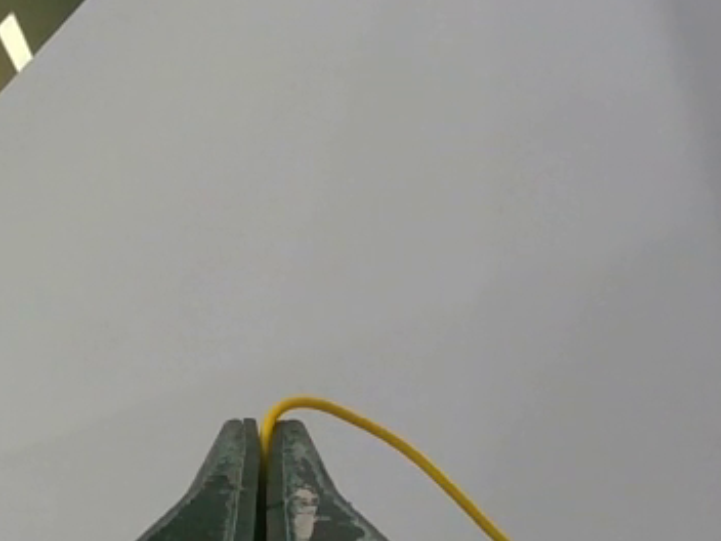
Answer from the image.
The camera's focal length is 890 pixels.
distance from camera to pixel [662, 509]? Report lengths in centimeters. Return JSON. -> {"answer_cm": 78.4}
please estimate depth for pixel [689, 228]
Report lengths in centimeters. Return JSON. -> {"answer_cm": 81.9}
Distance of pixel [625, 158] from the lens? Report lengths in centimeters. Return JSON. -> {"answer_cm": 81.4}
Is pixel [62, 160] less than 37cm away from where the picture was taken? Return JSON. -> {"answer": false}
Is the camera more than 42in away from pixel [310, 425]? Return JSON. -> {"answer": false}
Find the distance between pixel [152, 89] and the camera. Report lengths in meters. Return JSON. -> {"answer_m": 0.739}
